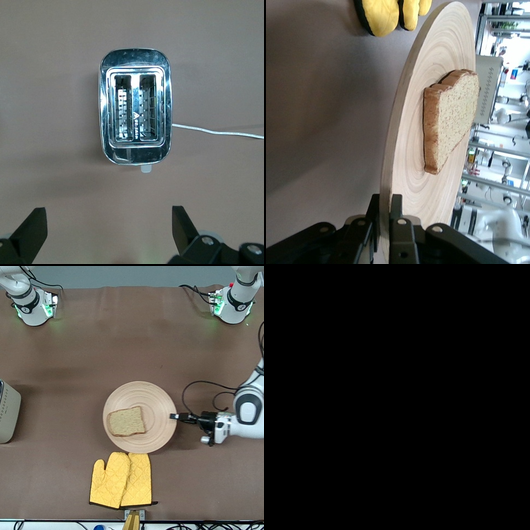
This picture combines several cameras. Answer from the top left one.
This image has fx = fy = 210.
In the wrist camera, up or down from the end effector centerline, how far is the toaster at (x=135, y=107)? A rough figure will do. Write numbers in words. three inches up
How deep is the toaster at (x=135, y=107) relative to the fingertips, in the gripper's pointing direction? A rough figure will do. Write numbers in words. twelve inches
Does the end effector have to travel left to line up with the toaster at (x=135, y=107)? nope
